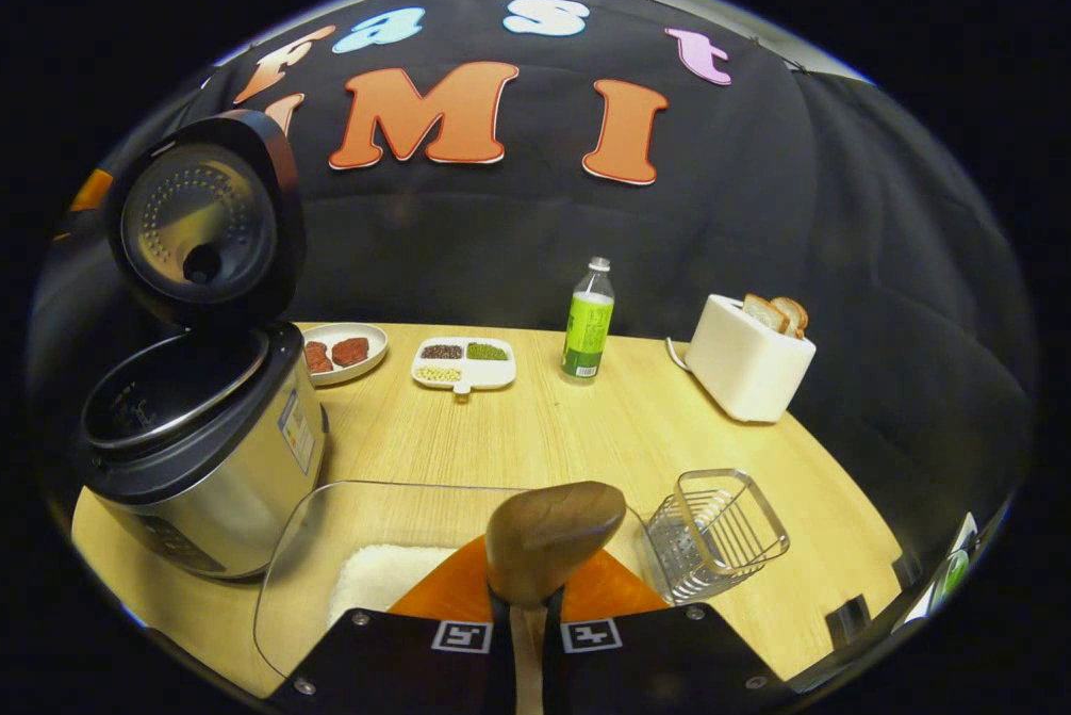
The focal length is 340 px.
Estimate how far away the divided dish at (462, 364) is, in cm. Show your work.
Physical size ≈ 16.2 cm
Edges: (411, 366), (515, 366)
Size in pixels = 515 - 411 = 104 px
Distance from the camera = focal length * physical size / size in pixels = 340 * 16.2 / 104 = 53.0 cm
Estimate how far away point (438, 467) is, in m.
0.329
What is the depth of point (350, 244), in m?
0.588
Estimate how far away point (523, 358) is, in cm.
58.0
